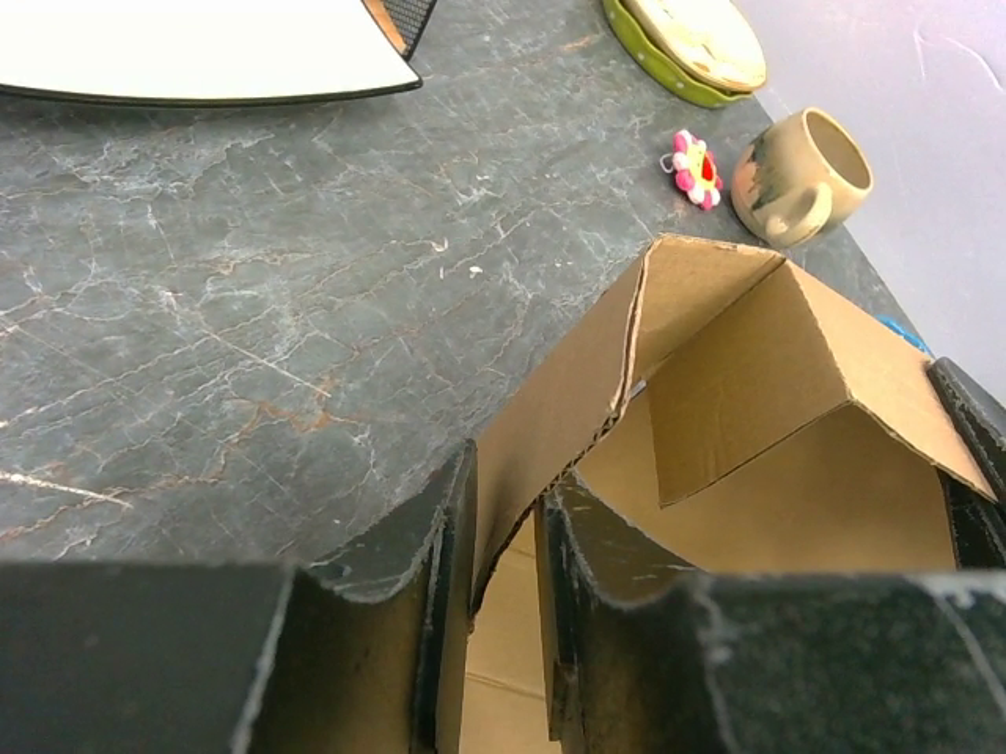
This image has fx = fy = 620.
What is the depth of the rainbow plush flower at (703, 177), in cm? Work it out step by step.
Physical span: about 6.4 cm
Edge pixels: (673, 143), (721, 197)
Apparent span = sqrt((721 - 673)^2 + (197 - 143)^2) = 72 px
Depth = focal length * physical span / apparent span = 620 * 6.4 / 72 = 55.1 cm
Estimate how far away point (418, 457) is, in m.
0.288
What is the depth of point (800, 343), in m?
0.158
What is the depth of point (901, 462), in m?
0.189
